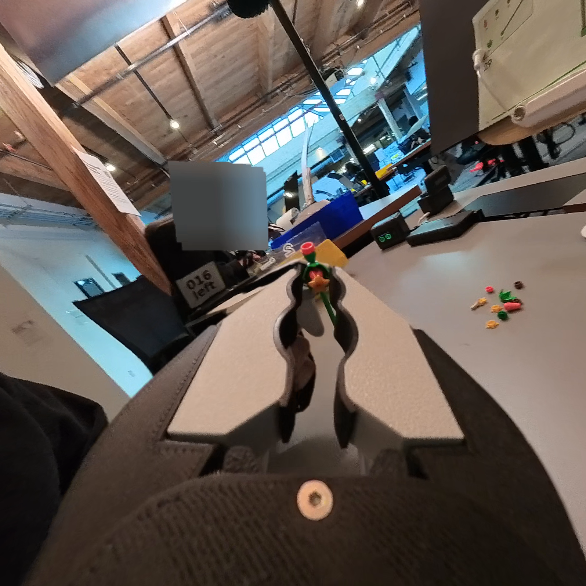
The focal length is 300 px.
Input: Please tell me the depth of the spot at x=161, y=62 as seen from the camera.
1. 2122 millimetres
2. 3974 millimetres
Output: 2
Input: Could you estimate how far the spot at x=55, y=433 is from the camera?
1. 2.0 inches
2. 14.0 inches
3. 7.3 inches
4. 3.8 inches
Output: 2
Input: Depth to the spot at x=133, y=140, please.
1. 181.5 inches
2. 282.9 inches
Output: 1
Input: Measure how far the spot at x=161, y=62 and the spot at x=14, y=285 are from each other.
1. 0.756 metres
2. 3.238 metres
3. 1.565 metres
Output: 2
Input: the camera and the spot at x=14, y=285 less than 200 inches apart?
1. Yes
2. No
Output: 1
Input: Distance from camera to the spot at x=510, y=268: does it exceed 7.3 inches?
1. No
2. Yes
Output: 2
